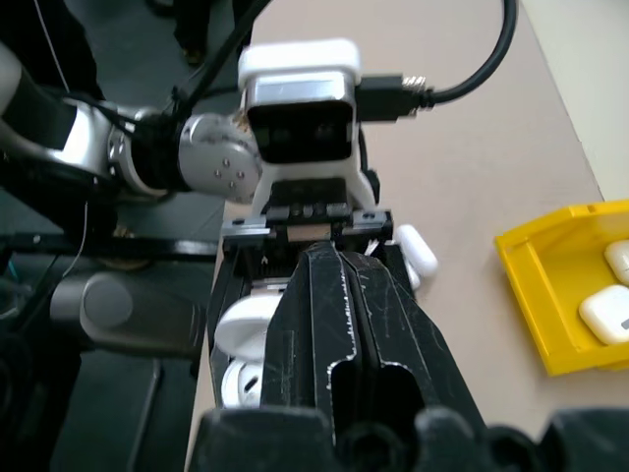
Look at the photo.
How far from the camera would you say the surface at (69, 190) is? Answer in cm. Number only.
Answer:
29.9
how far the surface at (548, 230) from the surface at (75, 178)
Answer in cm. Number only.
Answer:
35.7
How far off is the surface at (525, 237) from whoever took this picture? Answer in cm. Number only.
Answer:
29.9
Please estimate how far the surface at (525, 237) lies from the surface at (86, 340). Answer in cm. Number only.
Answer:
46.7
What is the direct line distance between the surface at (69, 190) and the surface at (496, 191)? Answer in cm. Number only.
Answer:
39.3
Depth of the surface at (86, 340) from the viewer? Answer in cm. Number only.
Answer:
44.9
